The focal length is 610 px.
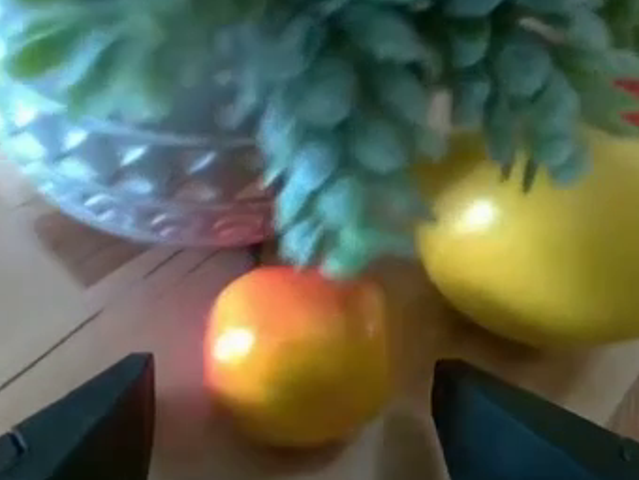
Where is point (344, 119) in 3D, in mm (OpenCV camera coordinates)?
(2, -13, 68)

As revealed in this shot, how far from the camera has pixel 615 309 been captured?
112 mm

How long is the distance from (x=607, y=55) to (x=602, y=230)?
38mm

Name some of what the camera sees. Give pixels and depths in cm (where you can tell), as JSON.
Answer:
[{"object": "yellow lemon", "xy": [581, 243], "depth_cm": 10.7}, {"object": "cut-glass pot", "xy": [119, 179]}, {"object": "small orange fruit", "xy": [294, 352], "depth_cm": 9.5}]

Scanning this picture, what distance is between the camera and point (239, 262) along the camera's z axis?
0.13 m

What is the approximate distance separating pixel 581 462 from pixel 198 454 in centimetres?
6.3

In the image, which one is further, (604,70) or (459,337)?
(459,337)

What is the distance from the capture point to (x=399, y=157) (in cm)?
6.9

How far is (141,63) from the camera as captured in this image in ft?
0.21

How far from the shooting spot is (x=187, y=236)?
11.1 centimetres

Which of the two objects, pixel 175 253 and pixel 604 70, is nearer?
pixel 604 70

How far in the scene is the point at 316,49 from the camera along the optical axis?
0.07 m

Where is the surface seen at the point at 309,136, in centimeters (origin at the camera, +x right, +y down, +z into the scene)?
(-0.1, -1.1, 6.9)

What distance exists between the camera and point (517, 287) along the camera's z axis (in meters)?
0.11

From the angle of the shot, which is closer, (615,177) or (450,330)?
(615,177)

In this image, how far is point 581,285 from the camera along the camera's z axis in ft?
0.36

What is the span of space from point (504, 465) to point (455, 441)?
13 millimetres

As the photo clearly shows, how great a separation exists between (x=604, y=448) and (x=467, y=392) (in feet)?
0.07
